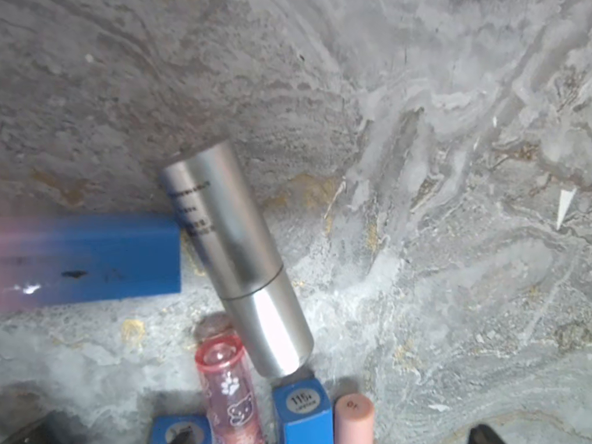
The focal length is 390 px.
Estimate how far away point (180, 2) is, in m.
0.111
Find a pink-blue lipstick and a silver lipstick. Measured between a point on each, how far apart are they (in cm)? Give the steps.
Pink-blue lipstick: at (15, 267), depth ≈ 10.2 cm
Silver lipstick: at (233, 252), depth ≈ 11.6 cm
Difference in the image plane ≈ 5.3 cm
Depth difference = 11.6 - 10.2 = 1.4 cm
Distance = √(difference in the image plane² + depth difference²) = √(5.3² + 1.4²) = 5.5 cm
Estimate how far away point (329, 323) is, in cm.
15.7
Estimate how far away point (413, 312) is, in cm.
17.1
